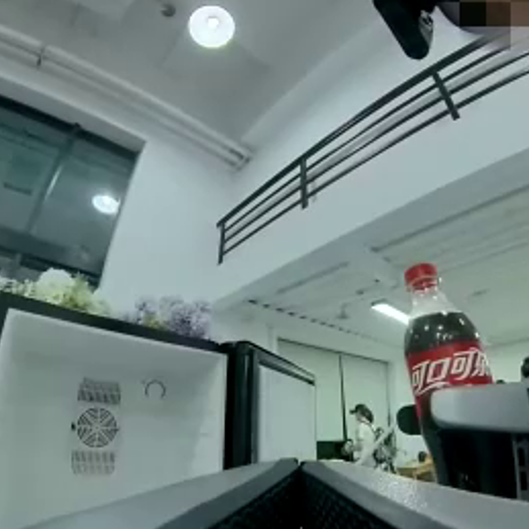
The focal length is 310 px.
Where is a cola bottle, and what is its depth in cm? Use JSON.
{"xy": [440, 358], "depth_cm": 22.6}
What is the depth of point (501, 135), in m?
1.615
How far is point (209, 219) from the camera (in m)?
3.928
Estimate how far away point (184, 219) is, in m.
3.689
